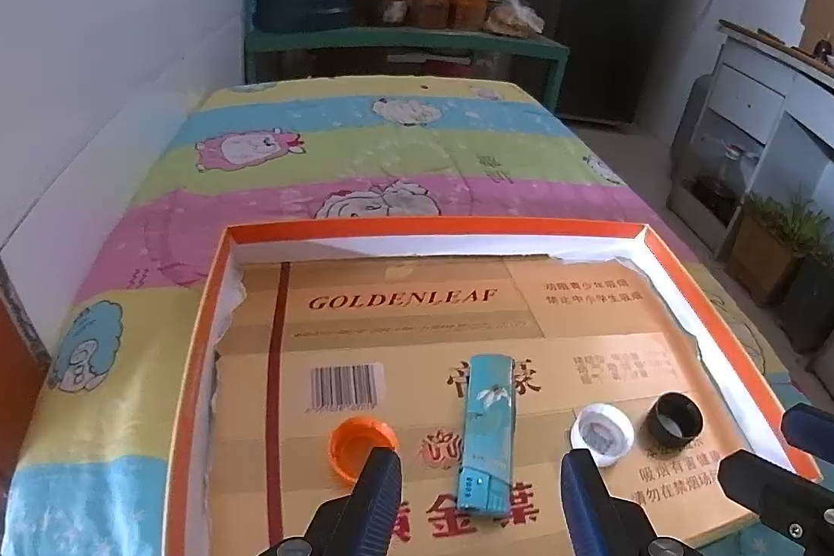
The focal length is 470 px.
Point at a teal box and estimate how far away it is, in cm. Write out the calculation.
Pixel: (487, 443)
Opposite edges: (461, 434), (513, 438)
Apparent span = √((513 − 461)² + (438 − 434)²) = 52 px
Physical span ≈ 2.3 cm
Distance from the camera = focal length × physical span ÷ apparent span = 470 × 2.3 ÷ 52 = 20.8 cm
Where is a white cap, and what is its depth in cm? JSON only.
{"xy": [601, 432], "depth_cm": 22.5}
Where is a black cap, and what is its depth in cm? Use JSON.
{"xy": [676, 419], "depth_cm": 23.8}
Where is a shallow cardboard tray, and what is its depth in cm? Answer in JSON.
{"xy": [432, 228], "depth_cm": 29.9}
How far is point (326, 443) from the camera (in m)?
0.20
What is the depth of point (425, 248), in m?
0.31
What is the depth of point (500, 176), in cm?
42.8
